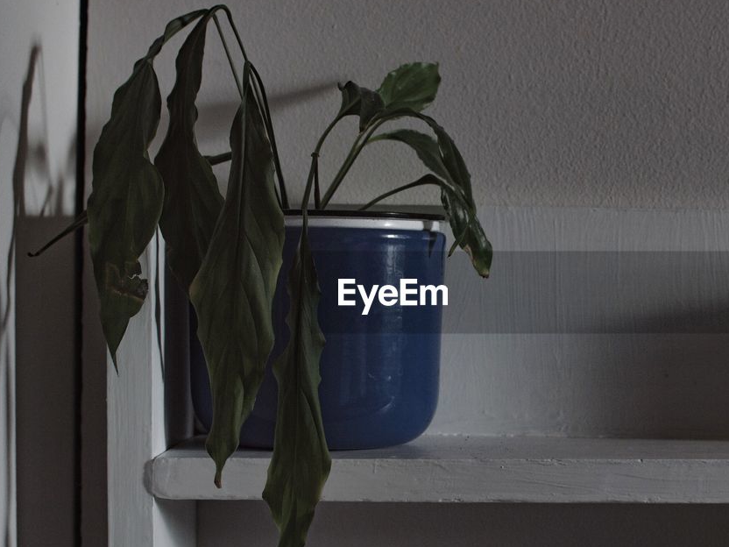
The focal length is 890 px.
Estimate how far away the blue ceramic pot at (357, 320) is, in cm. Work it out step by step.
Opposite edges: (190, 328), (442, 328)
Actual span: about 16.9 cm
Apparent span = 442 - 190 = 252 px
Depth = focal length * actual span / apparent span = 890 * 16.9 / 252 = 59.7 cm
